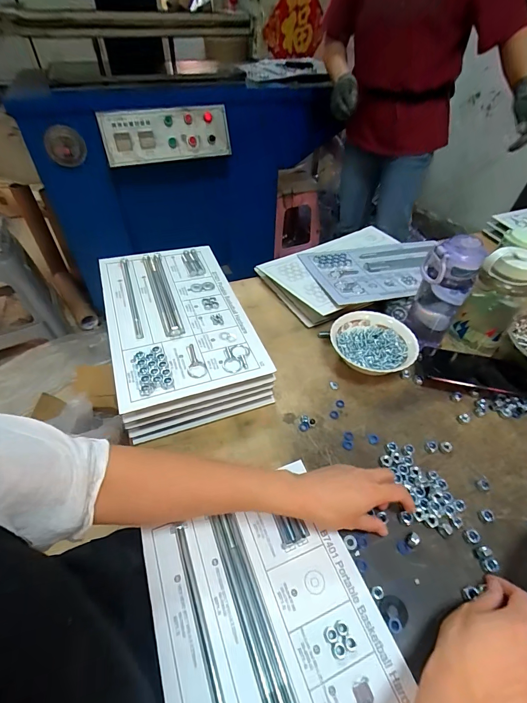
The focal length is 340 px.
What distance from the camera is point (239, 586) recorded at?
1.261 ft

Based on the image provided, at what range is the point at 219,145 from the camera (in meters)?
1.340

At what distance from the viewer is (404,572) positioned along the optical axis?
1.312 ft

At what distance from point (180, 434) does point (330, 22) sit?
4.656 ft

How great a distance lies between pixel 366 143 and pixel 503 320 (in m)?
1.080

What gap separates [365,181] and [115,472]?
61.39 inches

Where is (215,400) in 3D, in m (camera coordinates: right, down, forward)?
(-0.071, 0.073, 0.511)

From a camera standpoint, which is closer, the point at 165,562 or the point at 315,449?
the point at 165,562

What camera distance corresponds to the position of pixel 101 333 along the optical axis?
1.632 metres

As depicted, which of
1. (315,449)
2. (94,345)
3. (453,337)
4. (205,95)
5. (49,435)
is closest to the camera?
(49,435)

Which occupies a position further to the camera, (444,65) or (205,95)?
(205,95)

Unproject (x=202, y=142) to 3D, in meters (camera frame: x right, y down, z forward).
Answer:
(-0.235, -0.809, 1.325)

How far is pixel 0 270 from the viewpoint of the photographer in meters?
1.410

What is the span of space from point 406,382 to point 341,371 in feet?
0.379

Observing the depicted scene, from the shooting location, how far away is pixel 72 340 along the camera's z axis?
1558 mm

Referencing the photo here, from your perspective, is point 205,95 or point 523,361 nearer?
point 523,361

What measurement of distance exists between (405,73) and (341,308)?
0.998 m

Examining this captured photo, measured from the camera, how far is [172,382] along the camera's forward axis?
0.487 metres

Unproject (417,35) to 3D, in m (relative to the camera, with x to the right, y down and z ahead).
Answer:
(0.470, -0.964, 1.042)

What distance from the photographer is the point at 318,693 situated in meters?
0.327

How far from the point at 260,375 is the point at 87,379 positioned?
2.841 feet

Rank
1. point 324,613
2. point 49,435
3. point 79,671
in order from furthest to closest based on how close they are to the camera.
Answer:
point 324,613
point 49,435
point 79,671

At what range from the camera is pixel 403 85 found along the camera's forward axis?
1.159 meters
